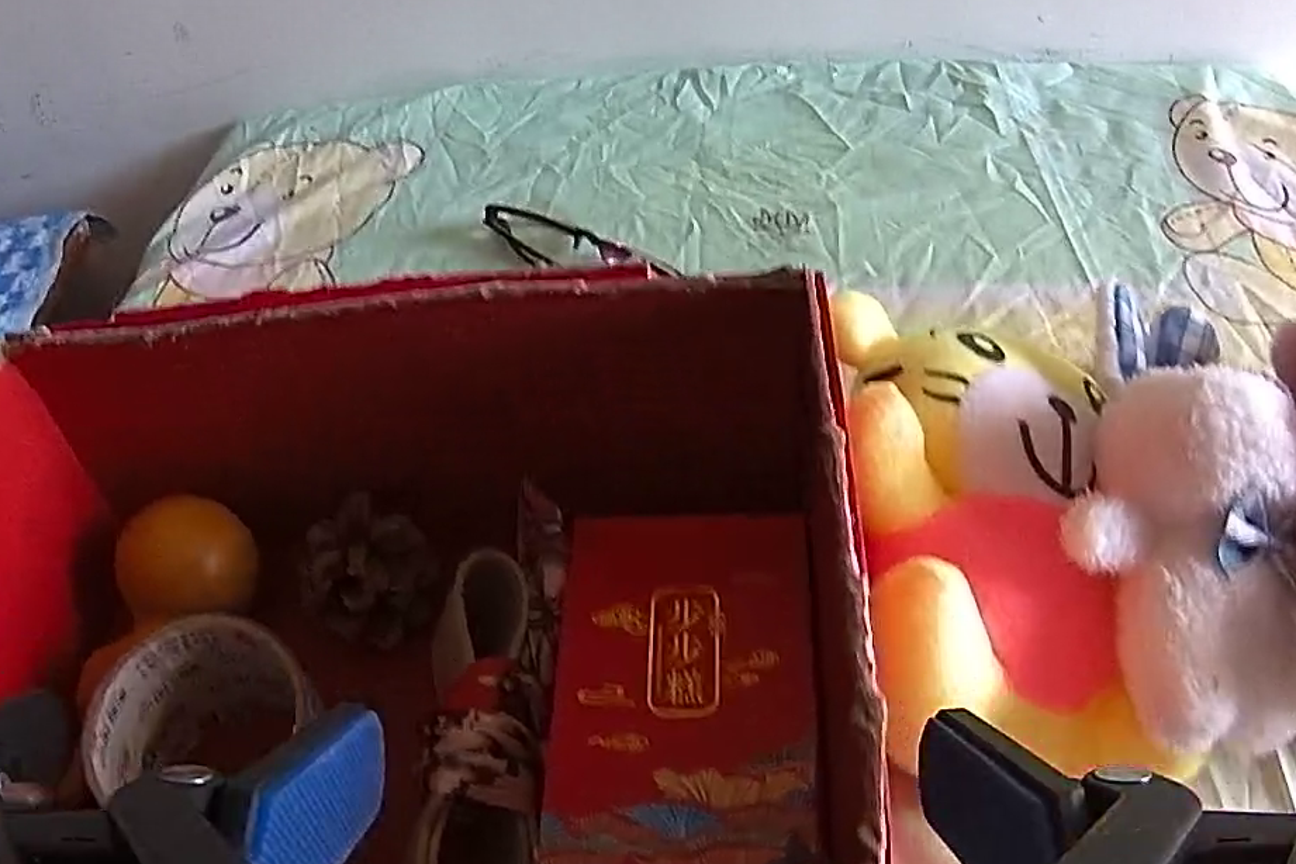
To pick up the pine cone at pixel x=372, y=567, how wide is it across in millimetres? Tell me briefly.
Best guess: 52 mm.
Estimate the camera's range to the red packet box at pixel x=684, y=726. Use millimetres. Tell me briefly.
297 mm from the camera.
